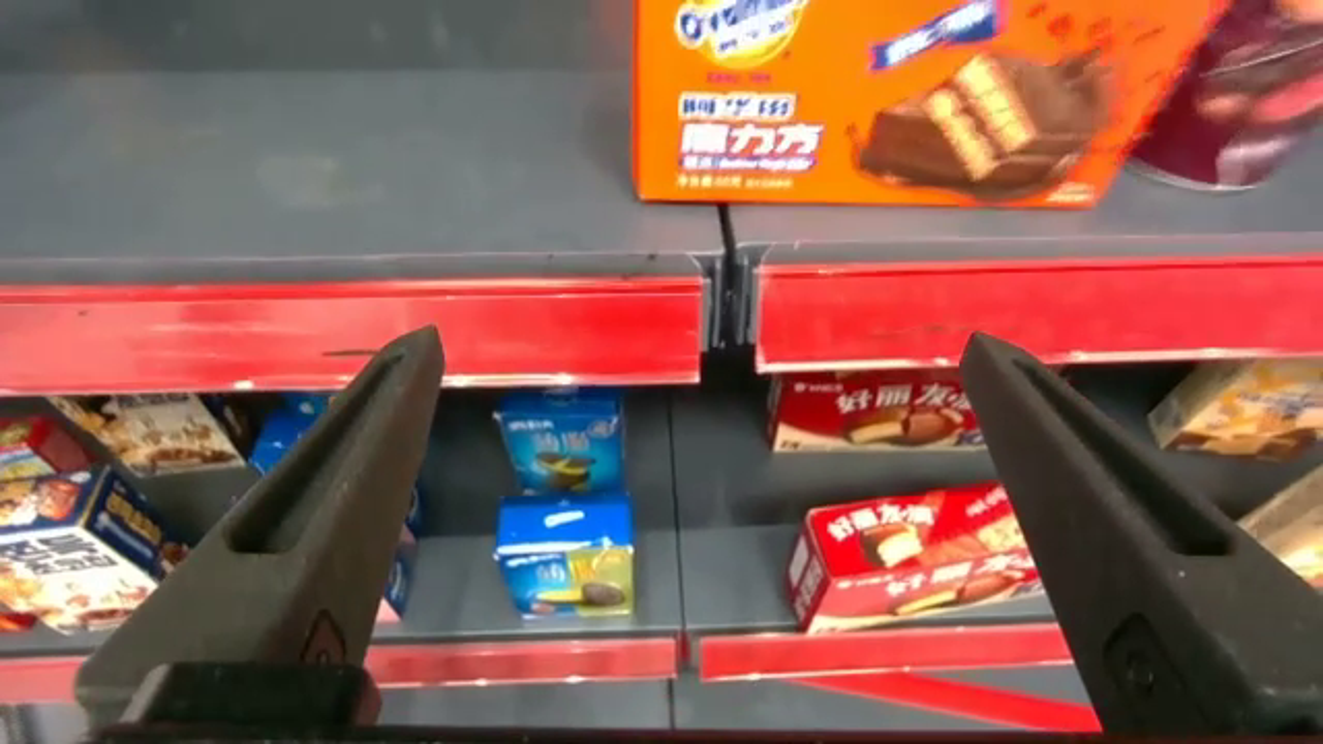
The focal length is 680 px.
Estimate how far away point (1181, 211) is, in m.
0.25
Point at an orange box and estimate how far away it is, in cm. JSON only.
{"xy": [865, 102], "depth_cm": 22.3}
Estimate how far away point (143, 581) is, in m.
0.51
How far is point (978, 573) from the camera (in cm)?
50.4
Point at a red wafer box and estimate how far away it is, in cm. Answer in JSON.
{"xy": [902, 556], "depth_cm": 48.2}
